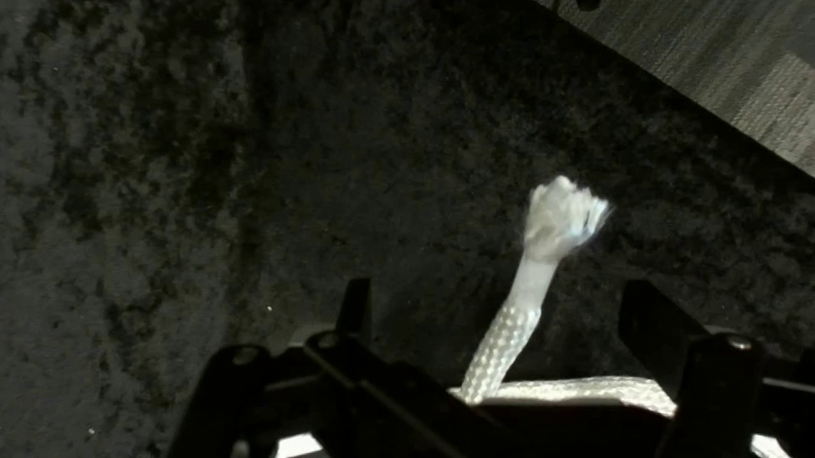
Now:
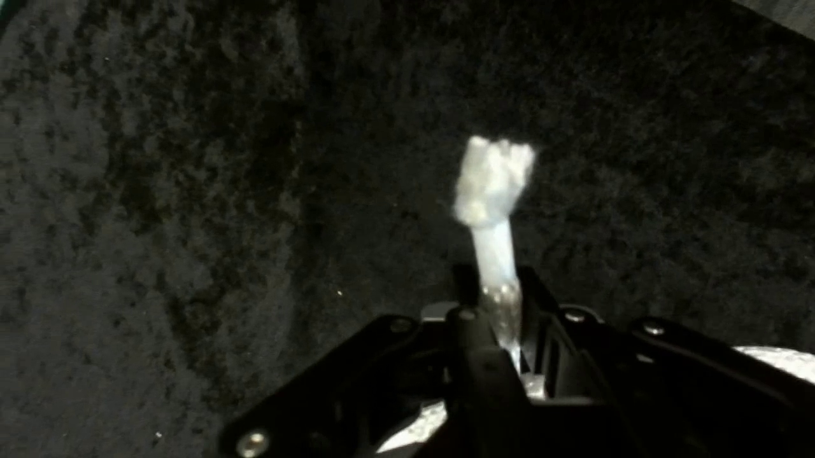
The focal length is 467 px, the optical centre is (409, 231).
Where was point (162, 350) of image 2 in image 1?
[97, 352]
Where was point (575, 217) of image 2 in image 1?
[487, 252]
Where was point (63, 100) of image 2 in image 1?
[10, 105]
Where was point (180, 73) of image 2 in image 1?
[128, 89]
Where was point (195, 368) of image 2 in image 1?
[129, 371]
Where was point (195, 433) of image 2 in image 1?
[126, 432]
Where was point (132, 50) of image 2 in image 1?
[81, 62]
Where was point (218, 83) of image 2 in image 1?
[164, 102]
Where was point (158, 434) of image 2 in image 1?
[91, 430]
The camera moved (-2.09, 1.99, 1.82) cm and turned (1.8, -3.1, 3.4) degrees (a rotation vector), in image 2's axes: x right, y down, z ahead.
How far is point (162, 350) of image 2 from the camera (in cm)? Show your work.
Same point in image 1: (97, 352)
Lens distortion: small
With the camera's turn undone = (97, 352) rotated by (-1.8, 3.1, -3.4) degrees = (138, 381)
Shift in y = 381 - 350 = 31 px
Pixels from centre = 381 - 231 = 150 px
Depth = (focal length * move down - pixels from centre * move ahead) / shift = (467 * 1.99 - 150 * 1.82) / 31 = (929.33 - 273) / 31 = 656.33 / 31 = 21.2 cm
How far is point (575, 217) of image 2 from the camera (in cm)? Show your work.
Same point in image 1: (487, 252)
Lens distortion: small
With the camera's turn undone = (487, 252) rotated by (-1.8, 3.1, -3.4) degrees = (515, 262)
Shift in x = 515 - 575 = -60 px
Pixels from centre = 515 - 409 = 106 px
Depth = (focal length * move right - pixels from centre * move ahead) / shift = (467 * (-2.09) - 106 * 1.82) / (-60) = (-976.03 - 192.92) / (-60) = -1168.95 / (-60) = 19.5 cm
